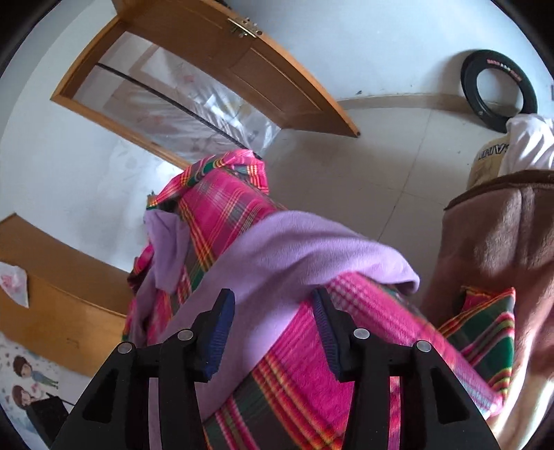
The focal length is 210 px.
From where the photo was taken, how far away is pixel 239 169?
0.500 meters

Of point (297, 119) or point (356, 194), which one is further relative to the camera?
point (297, 119)

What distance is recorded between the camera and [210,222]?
318 mm

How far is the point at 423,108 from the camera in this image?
813 mm

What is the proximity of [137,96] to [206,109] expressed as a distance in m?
0.651

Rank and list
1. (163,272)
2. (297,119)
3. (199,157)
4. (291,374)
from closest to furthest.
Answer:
1. (291,374)
2. (163,272)
3. (297,119)
4. (199,157)

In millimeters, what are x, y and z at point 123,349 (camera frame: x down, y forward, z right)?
(44, 60, -60)

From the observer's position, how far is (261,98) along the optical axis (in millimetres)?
1450

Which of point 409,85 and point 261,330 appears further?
point 409,85

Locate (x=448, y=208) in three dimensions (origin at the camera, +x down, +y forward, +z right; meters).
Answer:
(-0.061, 0.337, 0.359)

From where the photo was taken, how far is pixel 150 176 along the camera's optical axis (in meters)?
1.323

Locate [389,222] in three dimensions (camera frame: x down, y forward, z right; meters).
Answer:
(-0.068, 0.826, 0.483)

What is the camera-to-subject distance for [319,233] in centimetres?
15.3

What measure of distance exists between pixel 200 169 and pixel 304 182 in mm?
957

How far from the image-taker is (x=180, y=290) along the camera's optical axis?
31.3cm

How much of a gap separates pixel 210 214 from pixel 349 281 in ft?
0.874

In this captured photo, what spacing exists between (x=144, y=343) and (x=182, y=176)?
0.446 metres

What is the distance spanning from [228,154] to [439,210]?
78.6 cm

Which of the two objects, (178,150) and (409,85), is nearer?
(409,85)

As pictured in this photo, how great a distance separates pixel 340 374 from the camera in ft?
0.209

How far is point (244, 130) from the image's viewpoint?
71.24 inches

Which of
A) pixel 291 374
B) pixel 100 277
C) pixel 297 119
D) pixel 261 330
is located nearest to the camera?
pixel 291 374

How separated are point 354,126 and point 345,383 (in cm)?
131.5
